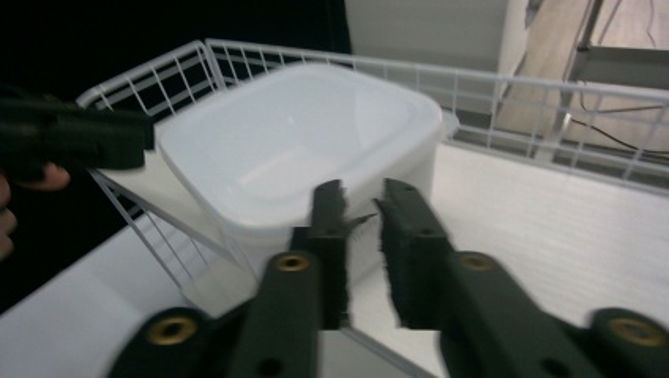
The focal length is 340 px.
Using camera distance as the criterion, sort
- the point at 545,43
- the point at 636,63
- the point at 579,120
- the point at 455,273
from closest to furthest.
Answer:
the point at 455,273 → the point at 636,63 → the point at 579,120 → the point at 545,43

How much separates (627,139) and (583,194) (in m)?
1.695

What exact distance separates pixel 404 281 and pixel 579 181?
0.185 meters

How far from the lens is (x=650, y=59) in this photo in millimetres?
1262

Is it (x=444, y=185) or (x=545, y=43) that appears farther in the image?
(x=545, y=43)

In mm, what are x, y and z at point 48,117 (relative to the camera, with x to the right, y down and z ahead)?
(-157, -40, 187)

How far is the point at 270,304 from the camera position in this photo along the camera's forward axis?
6.0 centimetres

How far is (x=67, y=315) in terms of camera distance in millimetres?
426

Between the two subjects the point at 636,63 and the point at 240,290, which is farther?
the point at 636,63

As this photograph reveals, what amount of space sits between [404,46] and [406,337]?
1.779 m

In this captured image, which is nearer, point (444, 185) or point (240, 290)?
point (444, 185)

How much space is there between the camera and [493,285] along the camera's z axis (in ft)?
0.206

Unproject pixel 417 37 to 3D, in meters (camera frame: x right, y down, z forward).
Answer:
(0.406, -0.739, 1.644)

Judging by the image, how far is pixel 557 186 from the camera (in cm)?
20.5

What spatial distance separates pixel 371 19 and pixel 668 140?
1.370 meters

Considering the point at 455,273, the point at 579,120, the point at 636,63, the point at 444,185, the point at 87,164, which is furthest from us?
the point at 579,120

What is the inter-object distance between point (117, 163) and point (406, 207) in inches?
6.07

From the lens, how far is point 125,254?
0.493m

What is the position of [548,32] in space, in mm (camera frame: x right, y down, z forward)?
(1479, -1087, 2333)

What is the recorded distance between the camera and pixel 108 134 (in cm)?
17.1

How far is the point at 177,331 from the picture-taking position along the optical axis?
0.188ft

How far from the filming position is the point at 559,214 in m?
0.191

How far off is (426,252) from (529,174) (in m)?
0.175
